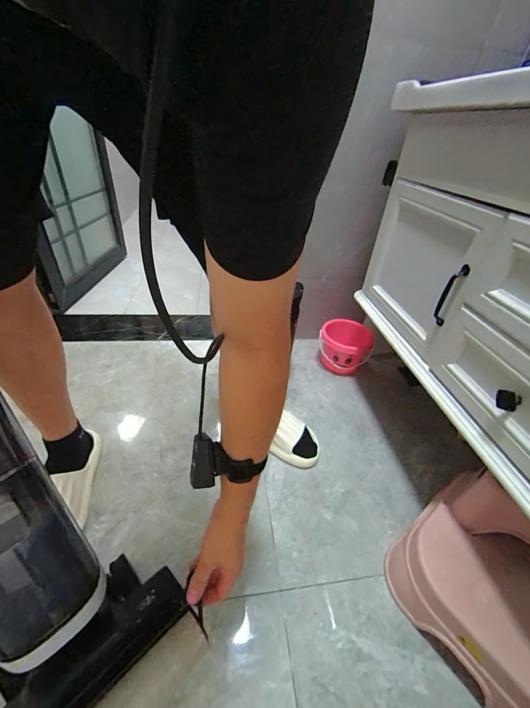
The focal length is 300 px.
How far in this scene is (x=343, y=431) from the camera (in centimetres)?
84.6

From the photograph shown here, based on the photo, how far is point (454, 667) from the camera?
0.495 metres

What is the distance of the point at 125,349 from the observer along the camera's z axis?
1059 mm

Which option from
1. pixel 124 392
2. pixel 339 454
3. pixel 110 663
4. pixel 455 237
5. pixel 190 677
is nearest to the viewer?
pixel 110 663

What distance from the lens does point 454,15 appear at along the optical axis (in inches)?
27.68

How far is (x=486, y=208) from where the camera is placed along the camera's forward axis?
491mm

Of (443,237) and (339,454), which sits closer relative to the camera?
(443,237)

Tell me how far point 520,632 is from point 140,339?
1.209m

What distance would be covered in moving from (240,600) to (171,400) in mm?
528

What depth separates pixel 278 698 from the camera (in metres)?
0.453

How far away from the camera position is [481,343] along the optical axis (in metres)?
0.495

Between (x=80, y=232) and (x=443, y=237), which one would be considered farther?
(x=80, y=232)

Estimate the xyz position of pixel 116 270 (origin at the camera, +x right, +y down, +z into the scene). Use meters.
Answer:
(-0.774, -0.434, 1.538)

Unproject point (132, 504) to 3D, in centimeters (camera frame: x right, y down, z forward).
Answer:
(-29.0, 32.9, 64.8)

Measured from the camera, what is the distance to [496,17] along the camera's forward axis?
67.2 centimetres

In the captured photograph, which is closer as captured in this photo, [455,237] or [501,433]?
[501,433]

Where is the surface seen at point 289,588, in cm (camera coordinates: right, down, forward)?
(4.6, 44.3, 55.9)

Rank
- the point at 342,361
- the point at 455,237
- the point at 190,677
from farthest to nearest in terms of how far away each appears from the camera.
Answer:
1. the point at 342,361
2. the point at 455,237
3. the point at 190,677

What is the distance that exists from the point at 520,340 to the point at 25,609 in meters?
0.720

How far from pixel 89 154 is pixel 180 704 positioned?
1.773m

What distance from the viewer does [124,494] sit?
2.172 feet

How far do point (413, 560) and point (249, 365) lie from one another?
19.67 inches

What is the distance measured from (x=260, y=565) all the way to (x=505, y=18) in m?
1.298
